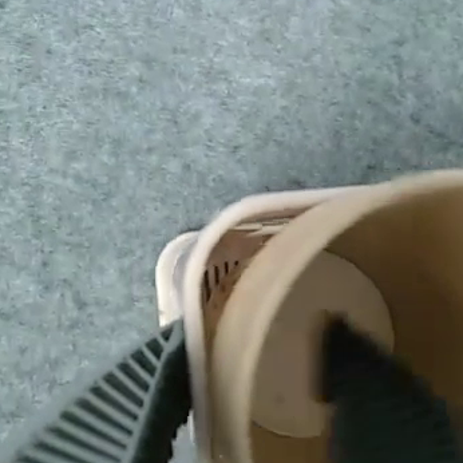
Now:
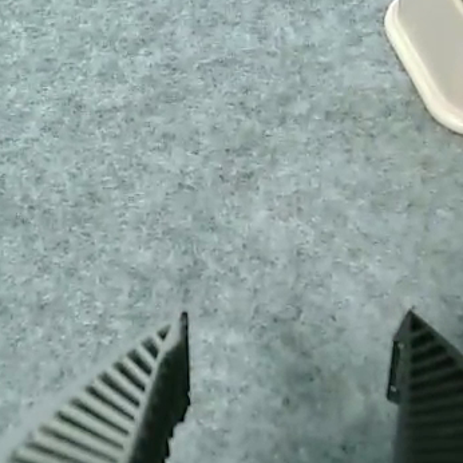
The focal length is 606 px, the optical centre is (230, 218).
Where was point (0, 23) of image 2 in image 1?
out of view
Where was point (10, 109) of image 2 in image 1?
out of view
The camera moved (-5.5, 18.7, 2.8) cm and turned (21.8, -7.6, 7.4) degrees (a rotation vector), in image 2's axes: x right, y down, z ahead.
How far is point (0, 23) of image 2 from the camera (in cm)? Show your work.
Match in image 1: out of view, so can't triangulate
Depth ≈ 21.4 cm
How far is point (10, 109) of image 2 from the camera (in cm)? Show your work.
Match in image 1: out of view, so can't triangulate
Depth ≈ 19.8 cm
